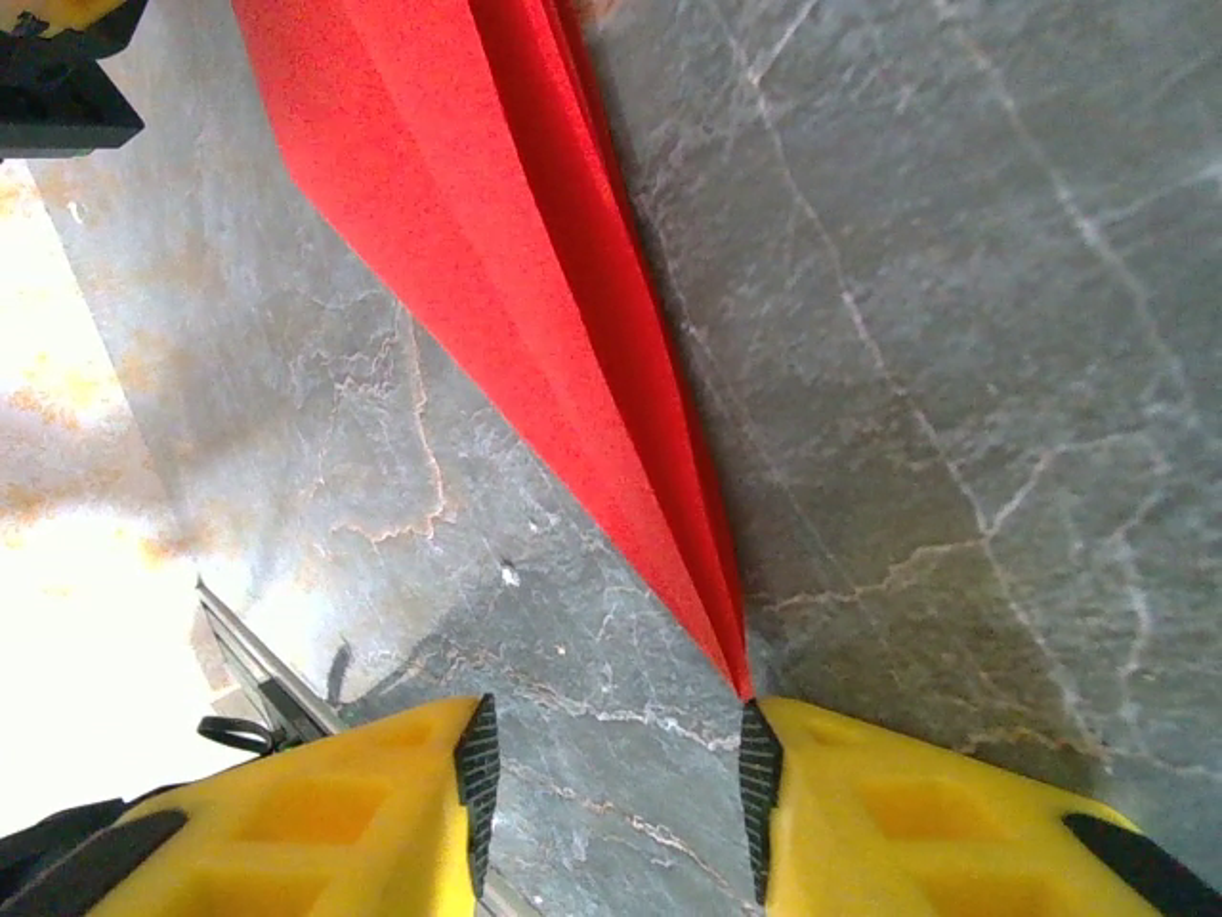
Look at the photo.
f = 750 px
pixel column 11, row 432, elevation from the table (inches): 2.7
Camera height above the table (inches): 2.3
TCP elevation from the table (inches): 0.6
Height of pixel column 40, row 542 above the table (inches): 3.2
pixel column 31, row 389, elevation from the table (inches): 1.9
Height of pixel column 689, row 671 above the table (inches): 0.0
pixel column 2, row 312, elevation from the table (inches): 1.7
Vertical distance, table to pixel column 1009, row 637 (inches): 0.0
